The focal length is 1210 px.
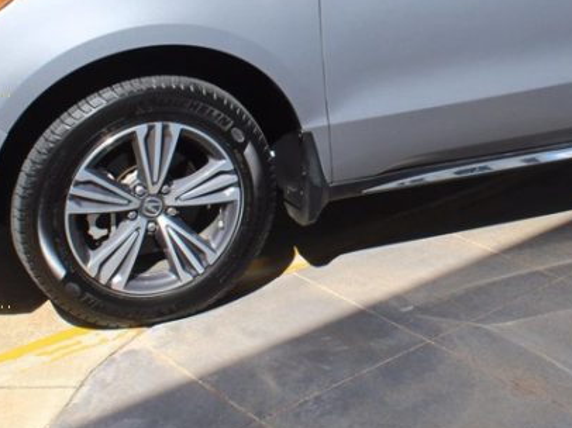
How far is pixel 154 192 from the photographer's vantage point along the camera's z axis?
12.7ft

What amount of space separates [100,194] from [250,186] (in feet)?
1.59

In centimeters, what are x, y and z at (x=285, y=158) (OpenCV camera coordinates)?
(0, -19, 406)

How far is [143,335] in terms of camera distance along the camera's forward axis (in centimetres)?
399

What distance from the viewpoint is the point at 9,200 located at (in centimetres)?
382

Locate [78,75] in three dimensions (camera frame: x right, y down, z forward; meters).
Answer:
(-0.62, -0.42, 3.66)

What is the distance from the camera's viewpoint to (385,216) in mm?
4894

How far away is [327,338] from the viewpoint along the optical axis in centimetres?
394

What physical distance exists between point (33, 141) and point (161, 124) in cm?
38

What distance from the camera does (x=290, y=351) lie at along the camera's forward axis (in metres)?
3.86

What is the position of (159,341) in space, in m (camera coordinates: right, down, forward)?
(-0.40, 0.40, 3.95)

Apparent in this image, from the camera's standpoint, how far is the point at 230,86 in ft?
12.9

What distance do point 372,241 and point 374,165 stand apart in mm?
602

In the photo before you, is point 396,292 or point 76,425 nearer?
point 76,425

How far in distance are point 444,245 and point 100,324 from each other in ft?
4.47

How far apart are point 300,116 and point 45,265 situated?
3.02 ft

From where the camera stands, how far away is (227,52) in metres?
3.75

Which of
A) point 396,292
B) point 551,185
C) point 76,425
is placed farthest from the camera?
point 551,185

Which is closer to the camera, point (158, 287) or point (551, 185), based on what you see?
point (158, 287)

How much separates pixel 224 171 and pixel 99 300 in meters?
0.56

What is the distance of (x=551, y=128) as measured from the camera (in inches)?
172

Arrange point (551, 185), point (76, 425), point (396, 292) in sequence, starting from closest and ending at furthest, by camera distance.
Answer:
1. point (76, 425)
2. point (396, 292)
3. point (551, 185)
